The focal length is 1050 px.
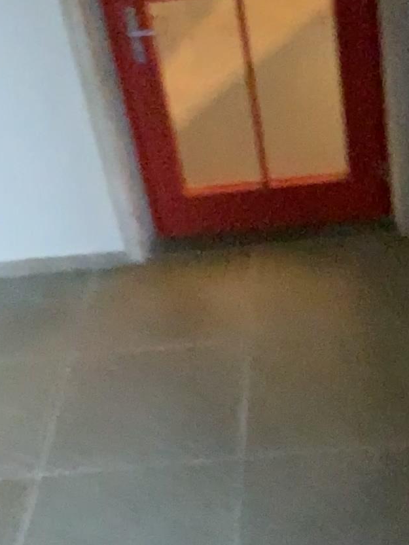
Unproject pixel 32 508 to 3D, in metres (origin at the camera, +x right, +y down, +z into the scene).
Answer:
(-0.59, 0.81, 3.62)

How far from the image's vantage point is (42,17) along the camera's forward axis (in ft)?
13.9

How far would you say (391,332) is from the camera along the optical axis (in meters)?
4.09

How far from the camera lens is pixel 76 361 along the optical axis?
427cm

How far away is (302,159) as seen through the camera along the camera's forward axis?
15.6 ft

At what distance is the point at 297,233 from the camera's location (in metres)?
4.78

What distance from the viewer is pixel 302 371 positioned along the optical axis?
3.98m

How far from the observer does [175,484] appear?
3.62m

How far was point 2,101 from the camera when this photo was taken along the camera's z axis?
14.5 ft

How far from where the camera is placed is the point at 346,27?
14.0ft

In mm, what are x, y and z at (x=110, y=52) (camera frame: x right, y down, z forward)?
(-374, -889, 4397)

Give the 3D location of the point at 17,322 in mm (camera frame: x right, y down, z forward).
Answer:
(-792, 215, 4570)
